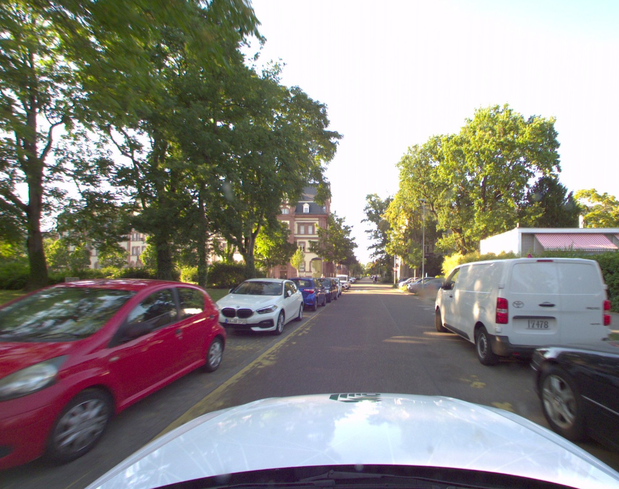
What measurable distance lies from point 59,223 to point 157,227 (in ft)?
61.3

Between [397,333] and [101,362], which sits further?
[397,333]

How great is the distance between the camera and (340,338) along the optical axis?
7.65m

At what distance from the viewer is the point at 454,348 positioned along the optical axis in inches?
242

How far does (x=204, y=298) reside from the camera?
501 centimetres

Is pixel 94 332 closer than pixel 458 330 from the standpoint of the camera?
Yes

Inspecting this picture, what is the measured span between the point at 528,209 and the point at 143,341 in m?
43.0

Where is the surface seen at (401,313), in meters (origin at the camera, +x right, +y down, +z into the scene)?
(3.93, 2.85, 12.53)

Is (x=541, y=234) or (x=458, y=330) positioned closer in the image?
(x=458, y=330)

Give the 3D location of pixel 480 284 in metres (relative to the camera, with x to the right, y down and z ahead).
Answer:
(3.20, 0.73, 5.42)

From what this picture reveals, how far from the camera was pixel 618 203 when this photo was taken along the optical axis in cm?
4443

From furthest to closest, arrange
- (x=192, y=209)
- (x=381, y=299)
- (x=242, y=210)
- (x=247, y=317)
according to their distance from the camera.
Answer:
(x=381, y=299), (x=192, y=209), (x=242, y=210), (x=247, y=317)

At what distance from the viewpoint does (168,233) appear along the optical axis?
15.4m

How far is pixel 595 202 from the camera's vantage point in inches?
1987

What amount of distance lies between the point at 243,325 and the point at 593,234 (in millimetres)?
34527

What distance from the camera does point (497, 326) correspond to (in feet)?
15.1

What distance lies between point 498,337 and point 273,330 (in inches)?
207

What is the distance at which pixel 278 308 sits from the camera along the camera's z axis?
8.20 m

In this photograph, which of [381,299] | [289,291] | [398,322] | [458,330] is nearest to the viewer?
[458,330]

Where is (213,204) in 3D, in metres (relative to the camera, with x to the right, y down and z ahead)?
(-4.21, -1.74, 15.22)

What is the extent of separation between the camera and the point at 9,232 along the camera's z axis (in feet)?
55.0

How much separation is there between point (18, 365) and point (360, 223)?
76584mm

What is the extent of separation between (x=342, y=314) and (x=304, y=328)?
364cm
